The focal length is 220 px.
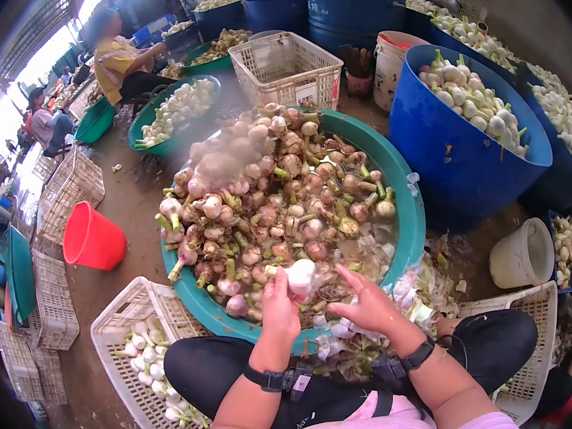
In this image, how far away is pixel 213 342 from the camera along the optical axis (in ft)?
1.115

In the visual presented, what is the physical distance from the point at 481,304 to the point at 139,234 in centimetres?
136.3

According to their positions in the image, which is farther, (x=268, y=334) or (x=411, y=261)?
(x=411, y=261)

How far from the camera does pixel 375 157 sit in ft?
2.111

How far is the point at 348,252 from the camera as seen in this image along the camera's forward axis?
1.849ft

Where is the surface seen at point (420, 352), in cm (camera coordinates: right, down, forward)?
(20.0, 20.8, 23.5)

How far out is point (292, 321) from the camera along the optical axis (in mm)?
326

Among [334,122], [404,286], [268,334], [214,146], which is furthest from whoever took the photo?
[334,122]

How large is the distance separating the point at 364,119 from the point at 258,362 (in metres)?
1.051

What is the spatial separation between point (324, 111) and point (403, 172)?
0.342 m

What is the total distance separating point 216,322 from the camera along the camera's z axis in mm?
460

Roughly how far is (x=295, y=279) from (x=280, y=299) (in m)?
0.041

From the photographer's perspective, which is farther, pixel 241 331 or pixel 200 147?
pixel 200 147

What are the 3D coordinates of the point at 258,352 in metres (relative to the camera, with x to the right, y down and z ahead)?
(-0.044, 0.206, 0.281)

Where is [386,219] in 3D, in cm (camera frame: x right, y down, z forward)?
(29.2, 1.5, 59.4)

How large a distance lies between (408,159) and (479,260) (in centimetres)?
52.0

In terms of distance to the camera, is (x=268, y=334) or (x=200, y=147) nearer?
(x=268, y=334)

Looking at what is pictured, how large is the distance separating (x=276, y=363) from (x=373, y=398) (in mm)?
190

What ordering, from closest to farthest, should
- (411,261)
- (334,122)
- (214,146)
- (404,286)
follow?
(404,286) → (411,261) → (214,146) → (334,122)

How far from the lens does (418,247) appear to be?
48.5cm

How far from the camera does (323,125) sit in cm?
72.0

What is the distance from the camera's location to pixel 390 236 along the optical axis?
1.877 ft

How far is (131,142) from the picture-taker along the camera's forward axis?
0.876 m
